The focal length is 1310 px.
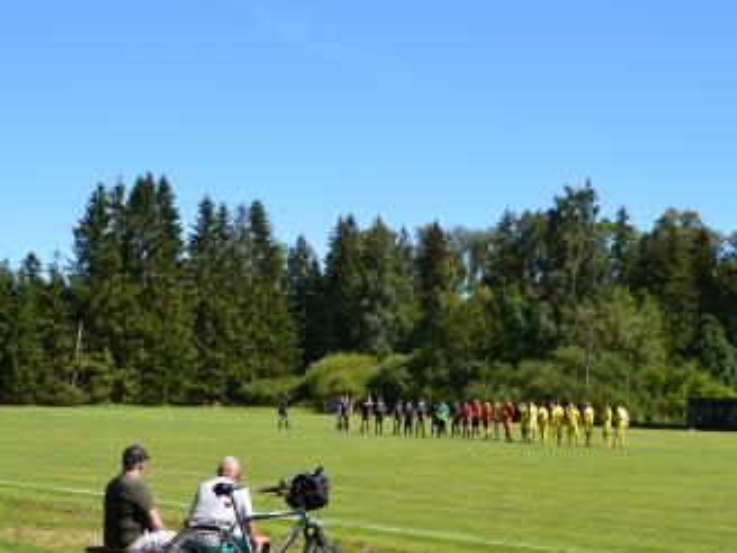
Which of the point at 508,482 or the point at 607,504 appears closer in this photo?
the point at 607,504

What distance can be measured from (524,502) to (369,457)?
1320cm

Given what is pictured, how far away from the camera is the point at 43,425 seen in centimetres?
5277

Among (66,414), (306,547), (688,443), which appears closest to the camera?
(306,547)

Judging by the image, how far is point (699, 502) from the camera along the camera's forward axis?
23476 mm

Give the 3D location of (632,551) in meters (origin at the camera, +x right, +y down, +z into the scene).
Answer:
(3.30, 3.44, 16.19)

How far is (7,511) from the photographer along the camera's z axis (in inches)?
743

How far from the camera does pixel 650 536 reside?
17.9m

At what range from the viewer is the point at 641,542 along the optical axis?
17121 mm

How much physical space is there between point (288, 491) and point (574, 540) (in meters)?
7.31

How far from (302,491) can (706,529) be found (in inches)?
397

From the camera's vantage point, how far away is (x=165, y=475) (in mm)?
26370

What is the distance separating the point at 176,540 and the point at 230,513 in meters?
0.61

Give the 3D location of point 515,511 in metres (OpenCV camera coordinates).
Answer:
(2.39, 3.81, 21.08)

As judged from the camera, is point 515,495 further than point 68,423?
No

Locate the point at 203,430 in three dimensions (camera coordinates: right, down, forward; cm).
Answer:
(-677, 633, 5384)

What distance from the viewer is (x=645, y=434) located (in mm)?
65121

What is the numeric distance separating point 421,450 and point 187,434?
10.7 m

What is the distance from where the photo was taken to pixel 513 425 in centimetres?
7370

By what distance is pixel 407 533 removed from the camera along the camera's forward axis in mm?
17195

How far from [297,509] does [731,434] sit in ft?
195

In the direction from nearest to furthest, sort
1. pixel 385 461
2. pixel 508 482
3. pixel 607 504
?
pixel 607 504 < pixel 508 482 < pixel 385 461
